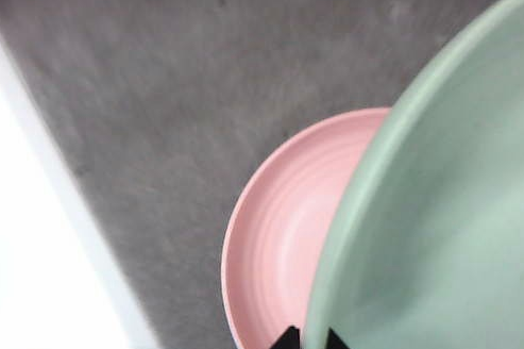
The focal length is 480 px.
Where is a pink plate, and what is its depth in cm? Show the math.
Location: (288, 202)
Opposite edges: (237, 346), (327, 120)
Span in pixels = sqrt((327 - 237)**2 + (346 - 120)**2) = 243 px
Actual span ~ 15.0 cm
Distance from the camera = focal length * actual span / span in pixels = 480 * 15.0 / 243 = 29.6 cm
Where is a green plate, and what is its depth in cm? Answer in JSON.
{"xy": [476, 277], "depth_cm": 14.8}
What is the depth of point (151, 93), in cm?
34.1
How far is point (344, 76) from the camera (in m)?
0.34
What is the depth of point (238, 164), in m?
0.33
